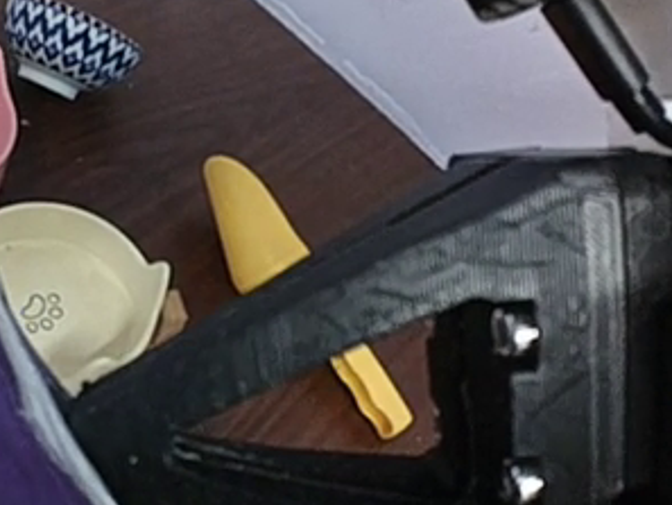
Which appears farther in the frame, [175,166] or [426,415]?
[175,166]

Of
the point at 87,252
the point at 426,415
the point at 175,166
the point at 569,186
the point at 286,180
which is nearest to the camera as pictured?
the point at 569,186

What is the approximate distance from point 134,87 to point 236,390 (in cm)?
56.5

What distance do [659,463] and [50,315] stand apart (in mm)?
392

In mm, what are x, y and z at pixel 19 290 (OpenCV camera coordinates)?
(-187, 21, 423)

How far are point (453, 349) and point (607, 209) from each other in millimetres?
32

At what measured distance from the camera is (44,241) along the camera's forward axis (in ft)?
1.450

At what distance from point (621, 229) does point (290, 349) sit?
0.144 feet

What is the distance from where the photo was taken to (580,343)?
9.1 cm

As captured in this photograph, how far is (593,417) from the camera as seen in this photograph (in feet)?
0.303

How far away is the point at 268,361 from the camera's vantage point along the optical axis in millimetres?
96

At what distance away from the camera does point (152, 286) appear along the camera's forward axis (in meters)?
0.427

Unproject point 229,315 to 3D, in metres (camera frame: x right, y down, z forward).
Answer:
(-0.014, 0.009, 0.102)

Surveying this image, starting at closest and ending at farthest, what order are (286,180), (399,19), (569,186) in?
(569,186)
(286,180)
(399,19)

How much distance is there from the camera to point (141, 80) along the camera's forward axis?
2.048 feet

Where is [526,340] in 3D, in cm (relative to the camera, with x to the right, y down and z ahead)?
(2.4, 1.1, 9.2)

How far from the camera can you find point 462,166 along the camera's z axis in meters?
0.122

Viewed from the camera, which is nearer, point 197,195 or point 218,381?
point 218,381

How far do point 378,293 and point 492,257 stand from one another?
1.4 centimetres

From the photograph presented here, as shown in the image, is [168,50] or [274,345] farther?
[168,50]

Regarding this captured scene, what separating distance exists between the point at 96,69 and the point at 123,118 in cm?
6.8

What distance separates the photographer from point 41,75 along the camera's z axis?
526 millimetres

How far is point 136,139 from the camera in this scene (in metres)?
0.578
